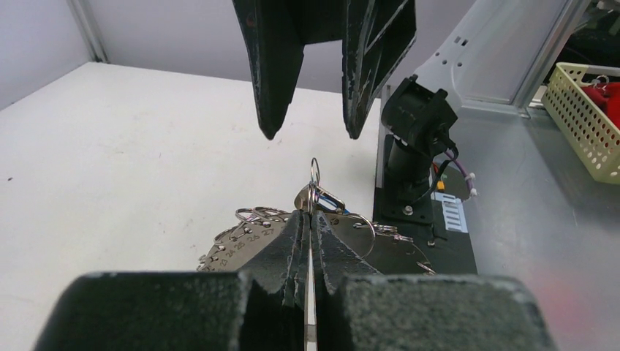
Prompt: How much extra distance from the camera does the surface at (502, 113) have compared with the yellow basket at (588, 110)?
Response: In this image, the surface at (502, 113) is behind the yellow basket at (588, 110) by roughly 12.6 centimeters.

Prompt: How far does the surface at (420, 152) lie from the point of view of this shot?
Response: Looking through the camera, the surface at (420, 152) is about 42.4 centimeters away.

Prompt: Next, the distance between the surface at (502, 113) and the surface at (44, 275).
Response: The distance from the surface at (502, 113) to the surface at (44, 275) is 80.8 centimeters.

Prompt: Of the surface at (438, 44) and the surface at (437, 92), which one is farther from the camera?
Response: As for the surface at (437, 92) and the surface at (438, 44), the farther away is the surface at (438, 44).

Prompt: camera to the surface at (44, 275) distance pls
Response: The surface at (44, 275) lies at roughly 35.2 centimeters from the camera.

